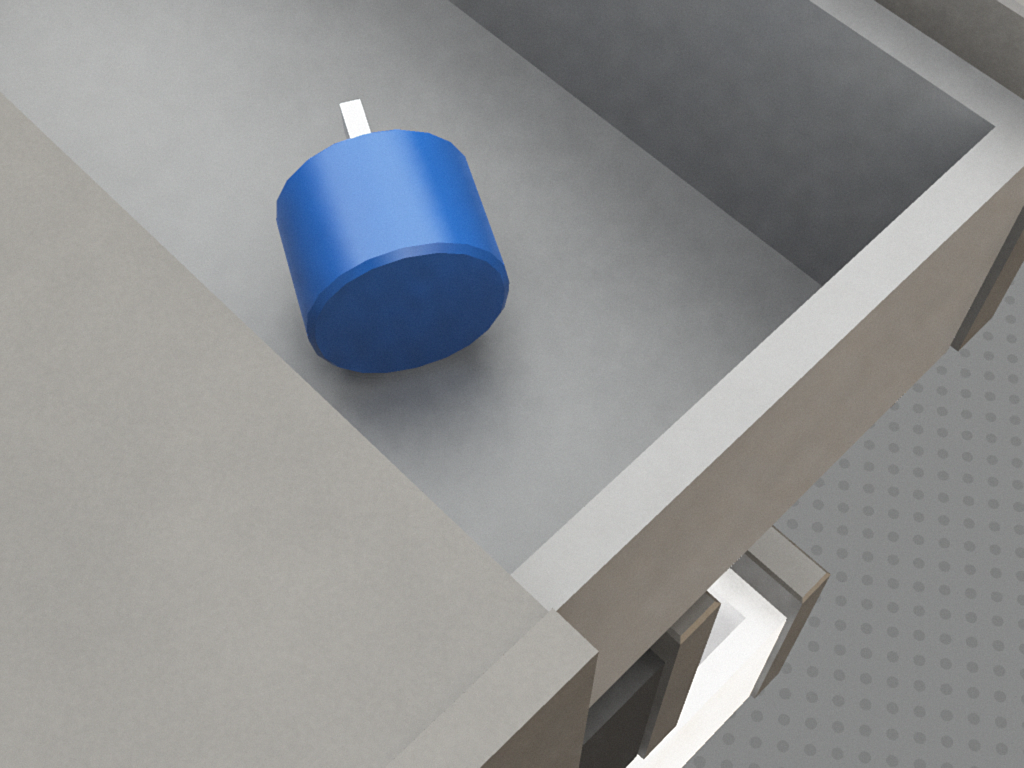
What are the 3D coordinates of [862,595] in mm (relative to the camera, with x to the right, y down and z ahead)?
(169, 102, 685)

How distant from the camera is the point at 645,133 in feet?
1.02

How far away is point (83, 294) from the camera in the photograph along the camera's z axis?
186mm

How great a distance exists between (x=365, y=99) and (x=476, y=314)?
7.4 cm

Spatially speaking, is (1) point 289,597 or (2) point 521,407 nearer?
(1) point 289,597

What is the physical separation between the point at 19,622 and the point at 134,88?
189 mm

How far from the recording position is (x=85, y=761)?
0.16 meters

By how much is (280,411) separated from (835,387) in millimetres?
99

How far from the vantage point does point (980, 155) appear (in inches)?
9.07

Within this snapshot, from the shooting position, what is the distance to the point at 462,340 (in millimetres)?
284

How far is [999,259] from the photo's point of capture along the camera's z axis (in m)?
0.27

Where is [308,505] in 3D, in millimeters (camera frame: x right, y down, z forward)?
(-25, 15, 172)

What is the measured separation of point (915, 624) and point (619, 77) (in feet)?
1.47

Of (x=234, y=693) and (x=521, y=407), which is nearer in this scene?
(x=234, y=693)

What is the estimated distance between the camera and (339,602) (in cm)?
16.6

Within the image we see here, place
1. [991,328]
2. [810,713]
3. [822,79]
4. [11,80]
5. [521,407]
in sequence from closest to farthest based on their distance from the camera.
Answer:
[822,79], [521,407], [11,80], [810,713], [991,328]

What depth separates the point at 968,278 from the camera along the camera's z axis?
0.26 m

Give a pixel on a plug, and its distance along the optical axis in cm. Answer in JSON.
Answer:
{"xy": [389, 249], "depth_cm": 25.4}
